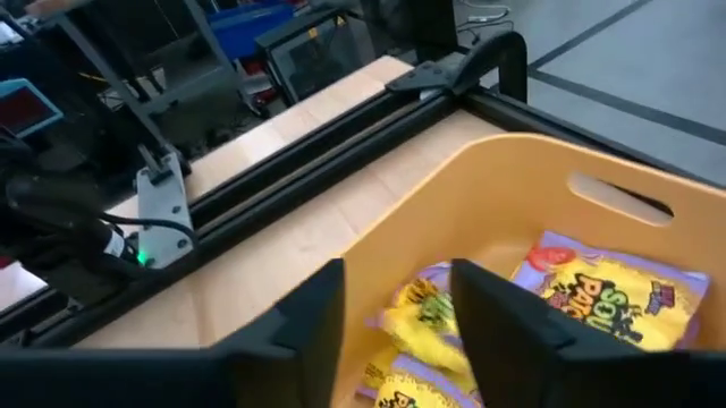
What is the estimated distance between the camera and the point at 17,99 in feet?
5.828

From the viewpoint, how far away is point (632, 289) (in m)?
0.171

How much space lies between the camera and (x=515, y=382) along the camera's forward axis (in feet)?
0.227

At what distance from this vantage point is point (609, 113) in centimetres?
148.9

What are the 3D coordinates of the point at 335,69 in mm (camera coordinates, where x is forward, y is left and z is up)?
(2116, 164, 794)

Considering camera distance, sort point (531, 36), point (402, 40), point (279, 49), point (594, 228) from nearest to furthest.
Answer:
point (594, 228), point (279, 49), point (531, 36), point (402, 40)

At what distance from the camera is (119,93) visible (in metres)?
2.022

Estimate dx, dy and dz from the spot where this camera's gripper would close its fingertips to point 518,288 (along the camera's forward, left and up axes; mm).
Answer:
(-25, -25, 0)

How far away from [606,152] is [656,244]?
103 mm

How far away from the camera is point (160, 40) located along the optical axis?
2.702m

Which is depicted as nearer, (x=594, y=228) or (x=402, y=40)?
(x=594, y=228)

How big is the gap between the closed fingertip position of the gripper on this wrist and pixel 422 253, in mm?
104

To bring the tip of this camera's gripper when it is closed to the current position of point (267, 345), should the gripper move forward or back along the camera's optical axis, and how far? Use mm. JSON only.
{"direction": "back", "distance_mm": 51}

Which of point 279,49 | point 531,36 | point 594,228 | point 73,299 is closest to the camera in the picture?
point 594,228

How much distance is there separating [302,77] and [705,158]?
1.768 metres

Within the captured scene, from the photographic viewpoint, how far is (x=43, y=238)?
0.817 feet

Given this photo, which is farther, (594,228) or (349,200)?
(349,200)

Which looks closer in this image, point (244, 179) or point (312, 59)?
point (244, 179)

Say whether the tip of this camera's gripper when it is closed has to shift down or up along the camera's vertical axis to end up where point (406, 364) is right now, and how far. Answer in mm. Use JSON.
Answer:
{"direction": "down", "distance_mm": 54}

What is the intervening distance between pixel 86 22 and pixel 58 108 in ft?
1.672

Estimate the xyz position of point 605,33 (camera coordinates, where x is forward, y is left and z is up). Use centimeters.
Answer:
(191.5, -127.2, 91.6)

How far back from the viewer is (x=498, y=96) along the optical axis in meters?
0.332

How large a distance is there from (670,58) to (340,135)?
6.394 ft

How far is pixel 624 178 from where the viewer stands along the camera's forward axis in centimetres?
16.8

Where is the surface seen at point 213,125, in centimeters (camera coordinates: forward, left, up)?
(247.2, 101.1, 55.4)

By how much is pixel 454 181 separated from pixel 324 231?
0.137m

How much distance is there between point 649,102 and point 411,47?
4.515 ft
